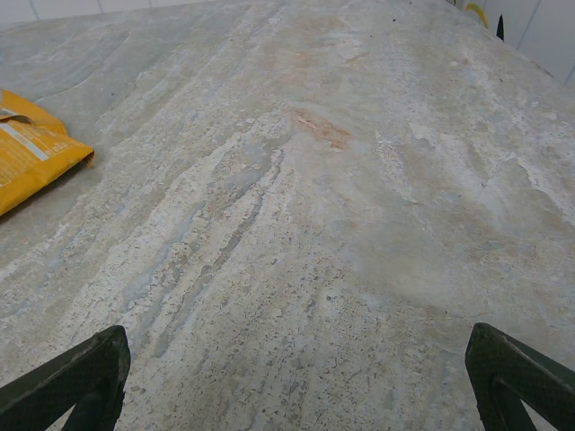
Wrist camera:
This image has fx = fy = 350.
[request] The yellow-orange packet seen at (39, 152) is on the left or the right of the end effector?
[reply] left
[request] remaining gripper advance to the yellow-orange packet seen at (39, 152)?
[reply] 11.8 cm
